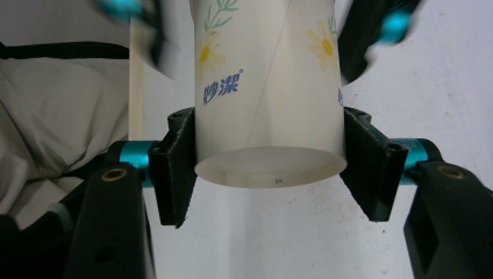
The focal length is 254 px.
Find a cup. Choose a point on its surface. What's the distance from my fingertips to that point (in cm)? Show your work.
Where the fingertips would meet: pixel (265, 154), depth: about 11.2 cm
Cup: pixel (268, 87), depth: about 6.7 cm
Ahead = object depth - fingertip depth = 6.7 - 11.2 = -4.5 cm
Right of the fingertips: about -0.3 cm
Down from the fingertips: about -2.0 cm
Distance = sqrt(ahead^2 + right^2 + down^2) = sqrt((-4.5)^2 + (-0.3)^2 + (-2.0)^2) = 4.9 cm
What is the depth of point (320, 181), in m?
0.22
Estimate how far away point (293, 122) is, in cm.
6.7
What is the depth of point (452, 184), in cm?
6.3
